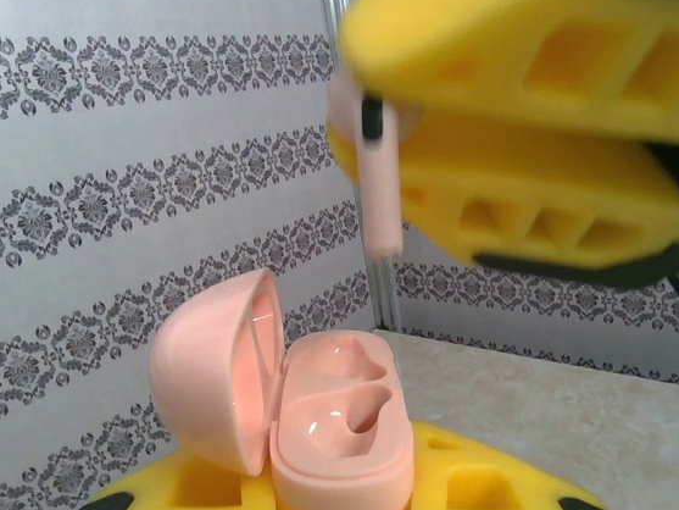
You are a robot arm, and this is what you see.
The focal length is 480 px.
Looking at this photo, would you say pixel [231, 466] is nearer to the camera than pixel [538, 328]? Answer: yep
Say the depth of the case seen at [339, 431]. Answer: approximately 7.4 cm
checking depth order, pixel [367, 179] or pixel [321, 87] nearer the camera? Answer: pixel [367, 179]
Compute the depth of pixel [177, 373] in camera coordinates. Answer: approximately 6.2 cm
From the camera's point of view, is pixel [296, 504] more than 10 cm away? Answer: nope
Let me know the depth of pixel [468, 506]. Answer: approximately 6.9 cm
